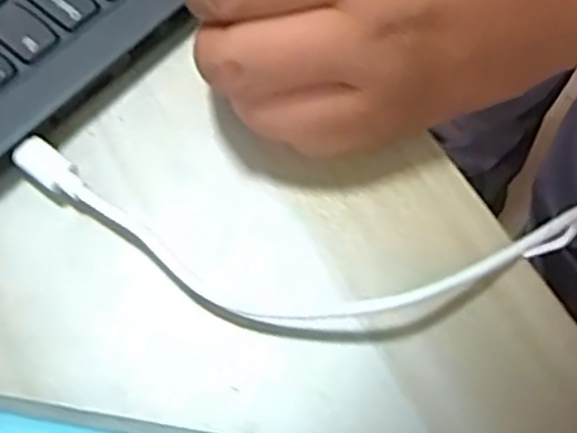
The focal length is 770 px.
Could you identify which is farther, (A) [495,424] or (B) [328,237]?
(B) [328,237]

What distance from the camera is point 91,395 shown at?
0.225m

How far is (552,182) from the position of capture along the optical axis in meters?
0.745

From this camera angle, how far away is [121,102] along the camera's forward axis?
0.267m

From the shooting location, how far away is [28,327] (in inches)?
9.29

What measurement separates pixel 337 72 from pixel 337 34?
1.1cm

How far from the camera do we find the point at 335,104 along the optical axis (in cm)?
22.4

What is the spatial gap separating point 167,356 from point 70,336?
0.030m

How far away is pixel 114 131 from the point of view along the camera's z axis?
263mm

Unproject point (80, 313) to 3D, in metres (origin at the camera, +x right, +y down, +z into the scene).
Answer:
(-0.064, 0.030, 0.238)

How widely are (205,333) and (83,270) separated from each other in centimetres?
4.5

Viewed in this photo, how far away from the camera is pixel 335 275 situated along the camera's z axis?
236mm

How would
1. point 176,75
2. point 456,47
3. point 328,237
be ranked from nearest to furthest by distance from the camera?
point 456,47 → point 328,237 → point 176,75

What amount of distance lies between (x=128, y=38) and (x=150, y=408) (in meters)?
0.123

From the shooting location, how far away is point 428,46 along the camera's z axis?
215 mm

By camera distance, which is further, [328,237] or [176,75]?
[176,75]

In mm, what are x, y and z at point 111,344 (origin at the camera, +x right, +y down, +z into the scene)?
(-53, 38, 233)

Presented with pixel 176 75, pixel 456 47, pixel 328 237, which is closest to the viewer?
pixel 456 47

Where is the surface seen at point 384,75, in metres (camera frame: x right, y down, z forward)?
(0.027, -0.040, 0.218)

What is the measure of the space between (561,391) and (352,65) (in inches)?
4.42

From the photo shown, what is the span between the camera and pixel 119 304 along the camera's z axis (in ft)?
0.785

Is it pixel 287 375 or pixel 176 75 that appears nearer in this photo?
pixel 287 375

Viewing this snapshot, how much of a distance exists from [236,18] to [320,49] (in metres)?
0.026
